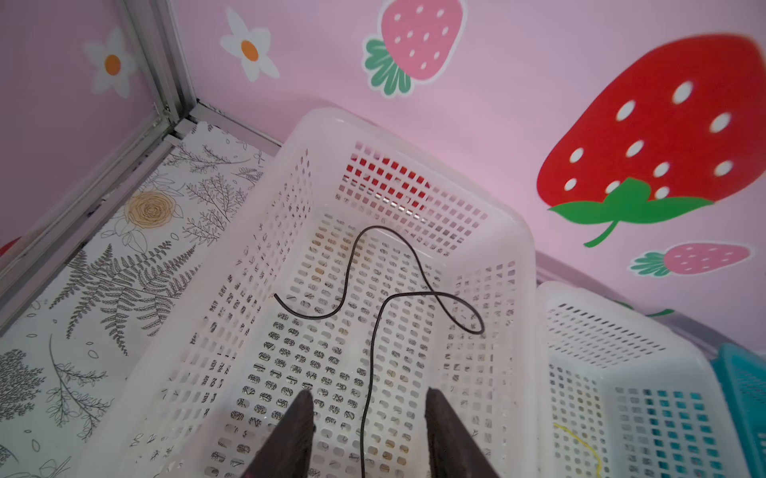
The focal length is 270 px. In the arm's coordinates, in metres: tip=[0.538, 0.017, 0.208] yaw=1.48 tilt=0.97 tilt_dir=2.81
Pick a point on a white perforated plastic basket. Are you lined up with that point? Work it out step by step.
White perforated plastic basket: pixel (232, 357)
Spot straight below the gripper: (303, 400)
Offset right in the image: about -0.066 m
Offset up in the image: about 0.031 m
Image right, in the arm's axes = (cos(yaw), sin(yaw)) = (cos(1.48), sin(1.48)) = (0.091, 0.996)
Image up, in the arm's axes = (-sin(yaw), cos(yaw)) = (-0.996, 0.091)
Move = offset right * image right + offset up * image up = -0.066 * (0.091, 0.996) + 0.031 * (-0.996, 0.091) = (-0.037, -0.063) m
Target = tip + move = (0.538, 0.017) + (-0.037, -0.063) = (0.501, -0.046) m
Length of the move = sqrt((-0.037)^2 + (-0.063)^2) = 0.073 m
Lined up (within 0.02 m)? 0.073 >= 0.02, so no
